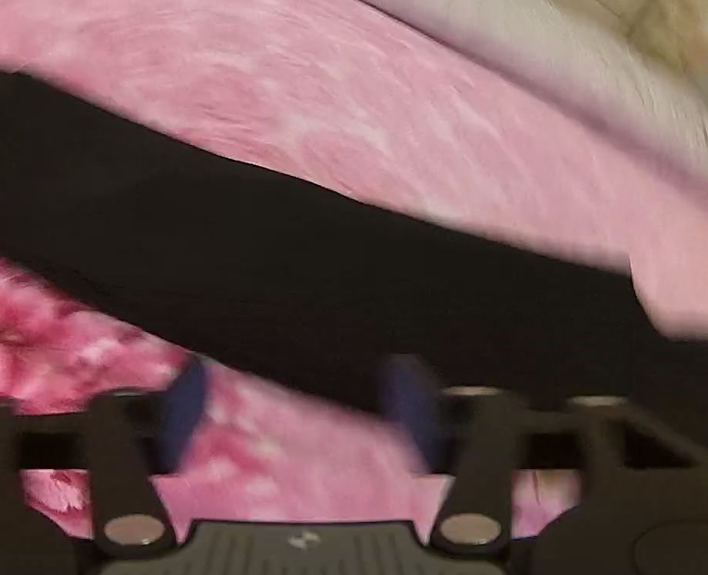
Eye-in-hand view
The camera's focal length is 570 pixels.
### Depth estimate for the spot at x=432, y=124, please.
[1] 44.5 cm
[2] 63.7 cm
2

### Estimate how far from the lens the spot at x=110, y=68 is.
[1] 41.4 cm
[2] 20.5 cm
1

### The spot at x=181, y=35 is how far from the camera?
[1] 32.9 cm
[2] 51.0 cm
2

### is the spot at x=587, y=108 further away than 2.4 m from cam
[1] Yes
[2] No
2

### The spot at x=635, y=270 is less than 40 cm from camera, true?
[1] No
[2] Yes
1

